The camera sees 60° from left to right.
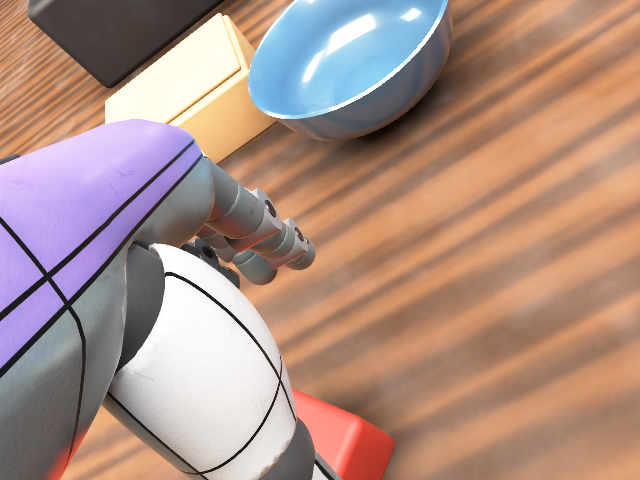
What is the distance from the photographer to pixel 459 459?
0.21 metres

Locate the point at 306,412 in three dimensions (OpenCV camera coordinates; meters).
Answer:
(-0.005, 0.066, 0.211)

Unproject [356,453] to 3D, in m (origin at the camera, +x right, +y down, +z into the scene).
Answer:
(0.013, 0.077, 0.199)

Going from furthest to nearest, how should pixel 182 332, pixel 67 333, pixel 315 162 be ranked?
pixel 315 162 → pixel 182 332 → pixel 67 333

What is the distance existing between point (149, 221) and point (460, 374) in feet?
0.54

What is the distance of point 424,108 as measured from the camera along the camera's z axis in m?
0.32

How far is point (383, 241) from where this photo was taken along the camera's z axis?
0.28 m

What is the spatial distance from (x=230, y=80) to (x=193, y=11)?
216 mm

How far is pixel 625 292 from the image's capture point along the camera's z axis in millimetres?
209

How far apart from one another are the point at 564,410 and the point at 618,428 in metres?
0.02

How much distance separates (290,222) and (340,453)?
84mm

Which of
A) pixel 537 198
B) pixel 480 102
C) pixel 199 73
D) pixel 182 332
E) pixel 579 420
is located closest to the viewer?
pixel 182 332

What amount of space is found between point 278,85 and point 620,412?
0.26 metres

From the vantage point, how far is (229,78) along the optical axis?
35.4 centimetres

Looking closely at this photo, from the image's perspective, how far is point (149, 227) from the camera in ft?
0.32

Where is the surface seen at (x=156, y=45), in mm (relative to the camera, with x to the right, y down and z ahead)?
(-159, -189, 537)

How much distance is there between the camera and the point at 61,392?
0.07 metres

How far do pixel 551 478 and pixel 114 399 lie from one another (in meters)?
0.16

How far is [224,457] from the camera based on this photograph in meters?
0.10

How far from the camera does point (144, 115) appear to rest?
38.0cm

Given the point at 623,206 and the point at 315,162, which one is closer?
the point at 623,206

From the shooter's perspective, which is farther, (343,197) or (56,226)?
(343,197)

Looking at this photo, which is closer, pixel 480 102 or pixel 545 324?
pixel 545 324
